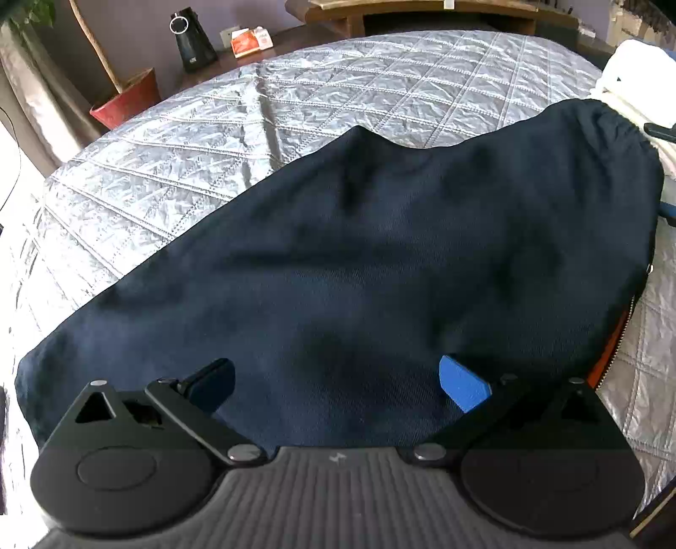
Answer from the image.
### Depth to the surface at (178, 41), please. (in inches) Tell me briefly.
Looking through the camera, the surface at (178, 41) is about 28.1 in away.

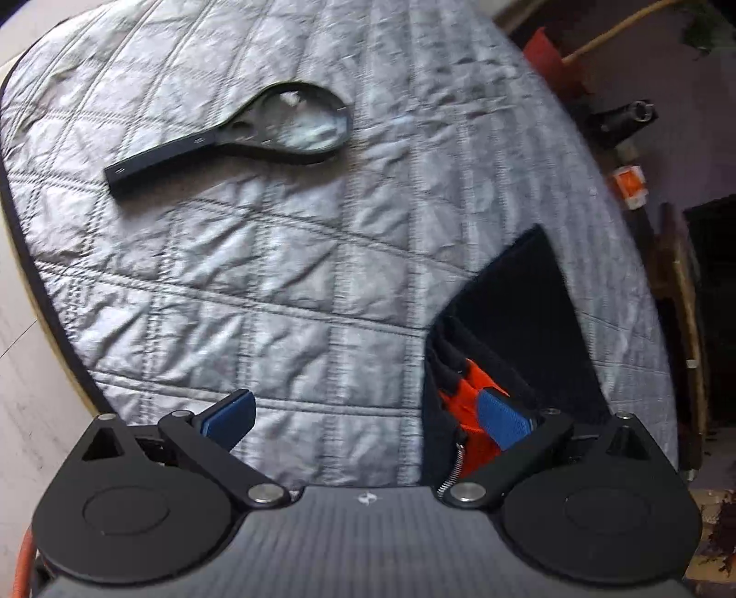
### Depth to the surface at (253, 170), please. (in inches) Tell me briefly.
Looking through the camera, the surface at (253, 170) is about 7.2 in away.

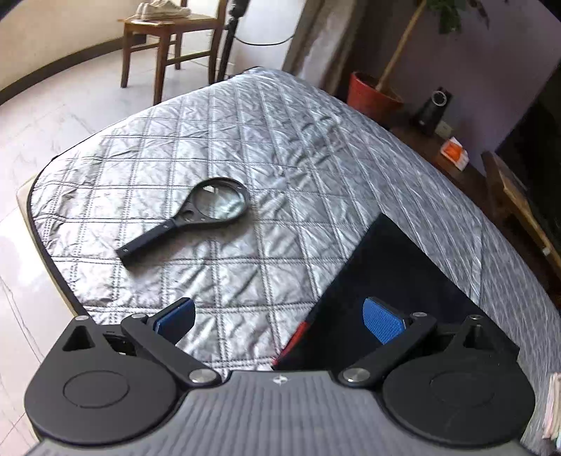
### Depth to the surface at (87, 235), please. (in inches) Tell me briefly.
Looking through the camera, the surface at (87, 235) is about 8.9 in away.

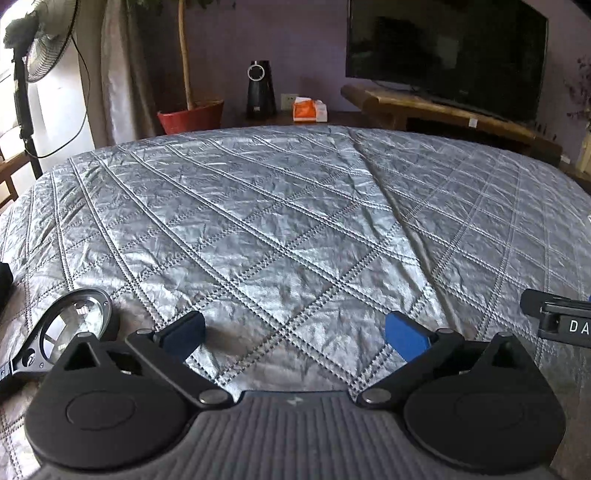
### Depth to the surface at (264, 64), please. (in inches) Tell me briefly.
Looking through the camera, the surface at (264, 64) is about 37.0 in away.

